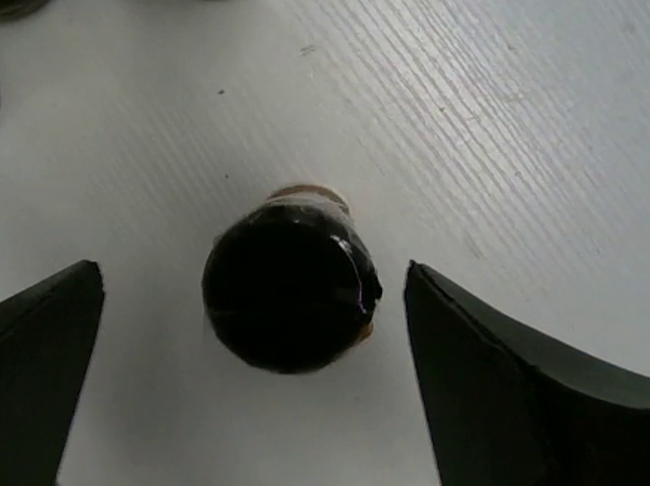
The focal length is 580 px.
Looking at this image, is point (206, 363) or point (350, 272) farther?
point (206, 363)

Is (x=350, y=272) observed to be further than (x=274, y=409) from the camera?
No

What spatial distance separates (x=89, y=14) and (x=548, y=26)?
0.18m

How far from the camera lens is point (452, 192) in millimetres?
234

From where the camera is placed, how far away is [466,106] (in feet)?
0.75

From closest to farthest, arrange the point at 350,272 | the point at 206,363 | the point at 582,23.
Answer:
the point at 350,272, the point at 582,23, the point at 206,363

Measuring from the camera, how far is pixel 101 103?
0.23 m

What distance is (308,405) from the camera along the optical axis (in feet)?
0.82

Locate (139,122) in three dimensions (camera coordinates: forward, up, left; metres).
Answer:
(0.232, 0.050, 0.076)

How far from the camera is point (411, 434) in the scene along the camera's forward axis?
251 millimetres

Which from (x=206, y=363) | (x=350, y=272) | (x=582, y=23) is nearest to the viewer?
(x=350, y=272)

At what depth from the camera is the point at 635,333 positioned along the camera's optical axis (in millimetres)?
242

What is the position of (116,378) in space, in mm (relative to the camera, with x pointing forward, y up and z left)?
(250, -59, 91)

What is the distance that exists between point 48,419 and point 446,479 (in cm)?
8.1

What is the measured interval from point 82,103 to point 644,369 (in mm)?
252

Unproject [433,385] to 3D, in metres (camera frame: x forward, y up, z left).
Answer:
(0.129, -0.031, -0.023)

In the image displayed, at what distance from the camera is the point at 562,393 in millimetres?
75

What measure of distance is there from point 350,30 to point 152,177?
9.9 cm

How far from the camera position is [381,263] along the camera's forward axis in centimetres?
24.0

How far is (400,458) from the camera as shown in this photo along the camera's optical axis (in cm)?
25.3

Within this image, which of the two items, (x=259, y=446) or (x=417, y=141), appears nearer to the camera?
(x=417, y=141)

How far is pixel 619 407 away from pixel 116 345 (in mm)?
221

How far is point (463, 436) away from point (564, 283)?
0.15 meters
